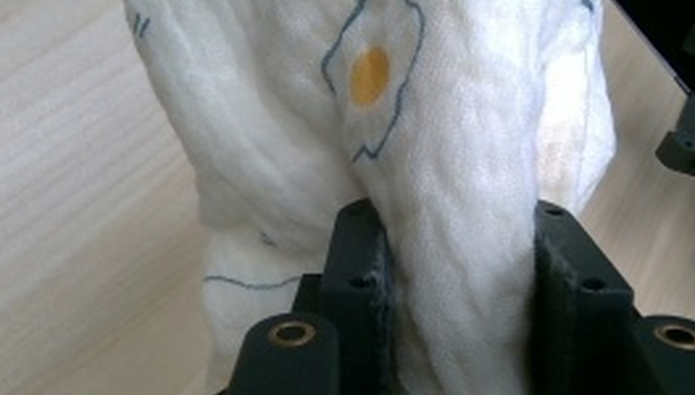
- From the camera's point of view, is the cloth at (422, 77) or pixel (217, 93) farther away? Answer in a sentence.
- That's pixel (217, 93).
